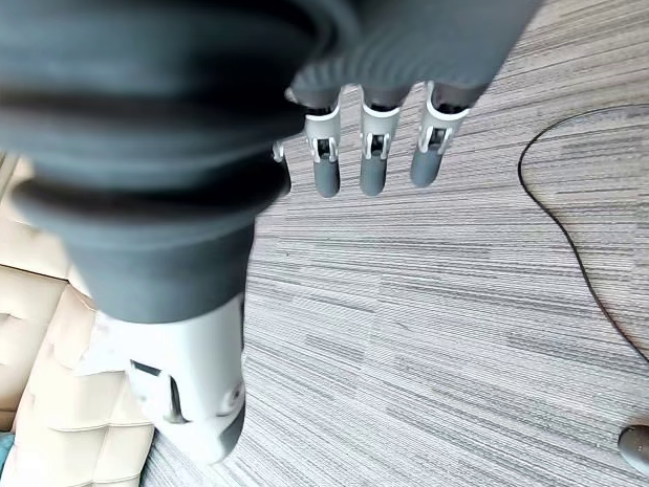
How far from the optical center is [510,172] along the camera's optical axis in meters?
0.687

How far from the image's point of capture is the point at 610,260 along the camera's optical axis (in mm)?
547

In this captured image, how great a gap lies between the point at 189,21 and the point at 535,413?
69.3cm

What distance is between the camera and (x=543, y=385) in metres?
0.552

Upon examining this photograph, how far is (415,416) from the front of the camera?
2.182 feet

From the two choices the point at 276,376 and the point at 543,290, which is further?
the point at 276,376

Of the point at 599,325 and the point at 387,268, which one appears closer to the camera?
the point at 599,325

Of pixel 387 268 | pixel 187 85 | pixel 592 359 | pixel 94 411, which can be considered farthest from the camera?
pixel 94 411

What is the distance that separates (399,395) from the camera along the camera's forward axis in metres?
0.698

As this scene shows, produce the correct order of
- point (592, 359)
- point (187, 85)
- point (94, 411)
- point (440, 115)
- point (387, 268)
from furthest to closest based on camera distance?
point (94, 411)
point (387, 268)
point (592, 359)
point (440, 115)
point (187, 85)

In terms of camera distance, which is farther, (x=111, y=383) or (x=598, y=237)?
(x=111, y=383)

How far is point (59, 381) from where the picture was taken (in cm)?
102.1

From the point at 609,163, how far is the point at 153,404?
748 millimetres

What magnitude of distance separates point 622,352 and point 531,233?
0.231m

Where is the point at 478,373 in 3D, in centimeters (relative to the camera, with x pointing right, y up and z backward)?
(28.7, -24.2, -61.8)

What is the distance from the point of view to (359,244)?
888 mm

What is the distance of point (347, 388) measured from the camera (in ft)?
2.563

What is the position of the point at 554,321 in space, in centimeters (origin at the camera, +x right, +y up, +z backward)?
(38.7, -13.2, -57.0)

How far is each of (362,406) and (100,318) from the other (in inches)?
33.34

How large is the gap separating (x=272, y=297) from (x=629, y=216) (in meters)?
0.850

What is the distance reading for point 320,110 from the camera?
0.118m

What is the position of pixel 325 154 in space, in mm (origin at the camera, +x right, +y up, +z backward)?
(1, 40, -153)
